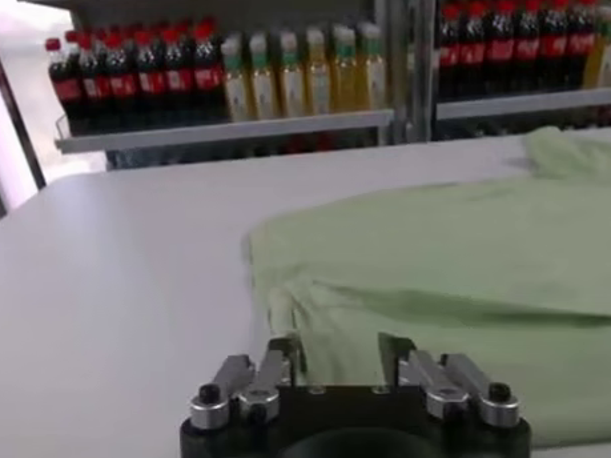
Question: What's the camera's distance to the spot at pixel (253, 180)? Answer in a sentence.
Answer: Looking through the camera, the spot at pixel (253, 180) is about 590 millimeters away.

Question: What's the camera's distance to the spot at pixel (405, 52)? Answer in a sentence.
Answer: Looking through the camera, the spot at pixel (405, 52) is about 1040 millimeters away.

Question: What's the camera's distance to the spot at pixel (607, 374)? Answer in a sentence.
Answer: Looking through the camera, the spot at pixel (607, 374) is about 257 millimeters away.

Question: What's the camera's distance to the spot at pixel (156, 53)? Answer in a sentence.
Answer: Looking through the camera, the spot at pixel (156, 53) is about 1100 millimeters away.

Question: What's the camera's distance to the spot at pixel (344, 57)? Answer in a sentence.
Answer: Looking through the camera, the spot at pixel (344, 57) is about 1123 millimeters away.

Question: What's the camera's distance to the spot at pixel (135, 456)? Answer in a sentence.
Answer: Looking through the camera, the spot at pixel (135, 456) is about 240 millimeters away.

